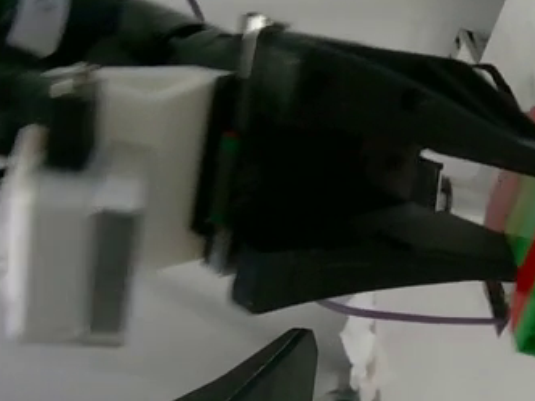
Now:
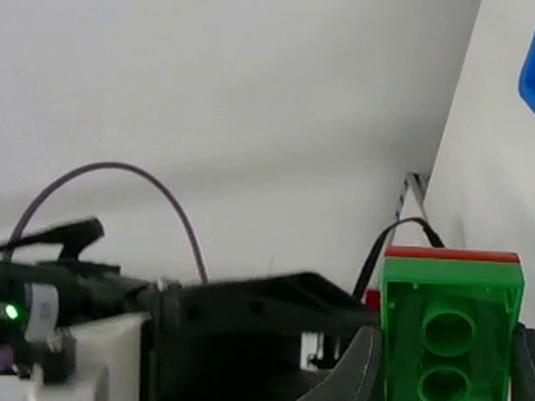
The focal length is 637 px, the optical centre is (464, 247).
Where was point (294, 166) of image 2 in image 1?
[335, 6]
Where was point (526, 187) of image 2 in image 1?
out of view
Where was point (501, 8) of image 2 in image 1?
out of view
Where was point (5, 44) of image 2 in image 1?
out of view
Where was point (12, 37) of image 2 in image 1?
out of view
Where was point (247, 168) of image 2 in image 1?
[281, 2]
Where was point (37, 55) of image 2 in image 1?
out of view
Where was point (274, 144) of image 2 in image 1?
out of view
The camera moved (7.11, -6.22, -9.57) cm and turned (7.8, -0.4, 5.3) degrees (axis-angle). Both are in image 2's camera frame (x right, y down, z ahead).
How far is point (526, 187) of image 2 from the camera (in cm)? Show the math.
In image 1: out of view, so can't triangulate
Estimated depth ~ 62.6 cm
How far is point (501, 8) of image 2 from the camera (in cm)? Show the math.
In image 1: out of view, so can't triangulate
Estimated depth ~ 71.9 cm
